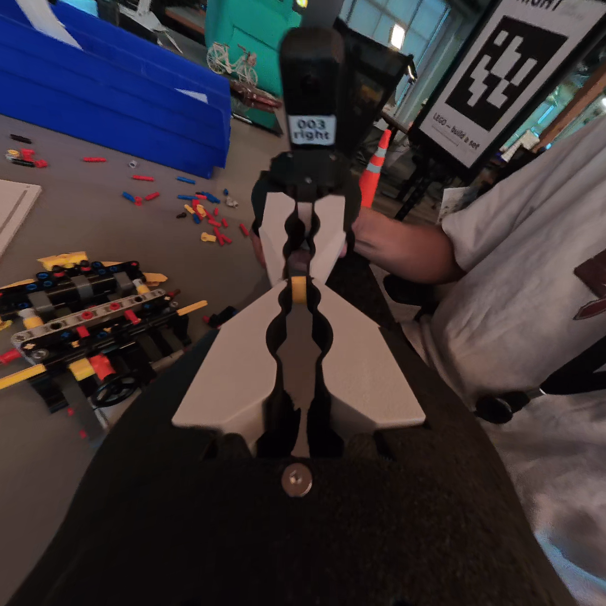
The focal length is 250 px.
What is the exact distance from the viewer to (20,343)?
0.477 ft

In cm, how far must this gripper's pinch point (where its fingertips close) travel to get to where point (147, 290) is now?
13.3

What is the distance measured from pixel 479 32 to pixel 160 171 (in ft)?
2.354

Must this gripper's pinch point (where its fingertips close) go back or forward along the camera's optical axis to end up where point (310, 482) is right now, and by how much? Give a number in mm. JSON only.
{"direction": "back", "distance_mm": 102}

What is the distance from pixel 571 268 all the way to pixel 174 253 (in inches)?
16.35

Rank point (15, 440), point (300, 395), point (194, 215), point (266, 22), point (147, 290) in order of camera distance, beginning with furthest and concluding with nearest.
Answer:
point (266, 22), point (194, 215), point (300, 395), point (147, 290), point (15, 440)

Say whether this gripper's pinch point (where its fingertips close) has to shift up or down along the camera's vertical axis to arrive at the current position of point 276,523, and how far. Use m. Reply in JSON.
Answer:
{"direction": "down", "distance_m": 0.053}

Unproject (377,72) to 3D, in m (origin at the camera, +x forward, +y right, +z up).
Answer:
(0.995, 0.291, 0.901)

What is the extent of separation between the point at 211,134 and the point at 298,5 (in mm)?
5824

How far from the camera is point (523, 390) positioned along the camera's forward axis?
27.1cm

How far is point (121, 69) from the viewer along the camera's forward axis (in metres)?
0.291

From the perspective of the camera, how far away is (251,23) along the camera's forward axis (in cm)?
92.1

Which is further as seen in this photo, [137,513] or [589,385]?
[589,385]

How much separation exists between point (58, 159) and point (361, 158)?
468.9 cm

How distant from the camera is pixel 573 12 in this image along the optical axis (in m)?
0.426

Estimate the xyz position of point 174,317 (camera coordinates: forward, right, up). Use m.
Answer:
(0.179, -0.091, -0.010)

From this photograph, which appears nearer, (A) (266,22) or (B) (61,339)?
(B) (61,339)

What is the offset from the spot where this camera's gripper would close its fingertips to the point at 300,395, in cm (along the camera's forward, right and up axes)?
(7.0, -0.2, -9.5)

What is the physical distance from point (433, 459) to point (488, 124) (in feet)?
2.392

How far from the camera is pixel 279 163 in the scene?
0.756 ft

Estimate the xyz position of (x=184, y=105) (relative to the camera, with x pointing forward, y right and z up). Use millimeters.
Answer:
(324, -151, 252)

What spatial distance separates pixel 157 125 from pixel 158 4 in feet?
11.585

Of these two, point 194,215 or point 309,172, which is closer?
point 309,172

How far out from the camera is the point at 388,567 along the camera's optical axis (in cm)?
4.0

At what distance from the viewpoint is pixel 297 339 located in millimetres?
263

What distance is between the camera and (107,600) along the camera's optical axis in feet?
0.121

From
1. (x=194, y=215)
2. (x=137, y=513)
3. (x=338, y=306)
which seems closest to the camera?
(x=137, y=513)
